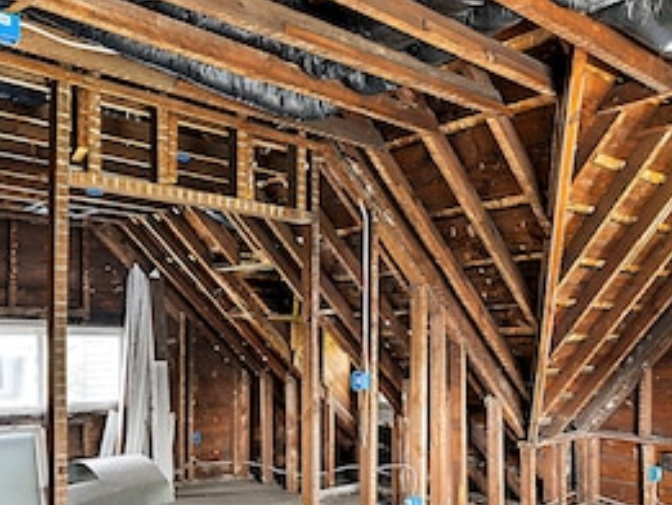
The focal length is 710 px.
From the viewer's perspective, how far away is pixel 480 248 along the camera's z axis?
169 inches

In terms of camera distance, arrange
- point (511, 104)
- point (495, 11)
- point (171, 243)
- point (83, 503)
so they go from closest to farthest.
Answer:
point (495, 11) → point (511, 104) → point (83, 503) → point (171, 243)

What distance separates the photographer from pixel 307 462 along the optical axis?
3.83 meters

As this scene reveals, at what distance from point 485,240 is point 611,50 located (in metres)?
1.52

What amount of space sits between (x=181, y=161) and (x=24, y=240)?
3248 millimetres

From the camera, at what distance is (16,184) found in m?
5.50

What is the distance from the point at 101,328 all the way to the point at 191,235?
1.70m

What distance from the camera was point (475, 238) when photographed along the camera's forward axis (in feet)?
13.9

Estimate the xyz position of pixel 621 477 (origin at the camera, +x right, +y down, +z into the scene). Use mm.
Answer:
(2387, 1877, 5549)

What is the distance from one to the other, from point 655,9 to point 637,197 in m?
1.62

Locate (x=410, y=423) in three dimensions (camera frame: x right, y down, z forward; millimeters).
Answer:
(502, 1140, 4551)

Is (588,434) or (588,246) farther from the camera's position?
(588,434)

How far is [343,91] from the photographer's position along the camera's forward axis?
10.7 feet

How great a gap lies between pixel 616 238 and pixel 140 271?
15.3ft

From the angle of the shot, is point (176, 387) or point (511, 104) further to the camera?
point (176, 387)

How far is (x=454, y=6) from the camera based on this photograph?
2.57 meters

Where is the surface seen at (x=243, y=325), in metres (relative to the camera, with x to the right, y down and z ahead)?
(-0.87, 0.75, 6.98)

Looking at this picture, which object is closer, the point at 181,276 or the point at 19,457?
the point at 19,457

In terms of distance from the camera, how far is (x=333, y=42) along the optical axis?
8.89 ft

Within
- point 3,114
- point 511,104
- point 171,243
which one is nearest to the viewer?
point 511,104

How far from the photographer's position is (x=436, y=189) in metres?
4.15

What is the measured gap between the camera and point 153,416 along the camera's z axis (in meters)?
6.88

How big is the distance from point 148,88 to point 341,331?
239cm
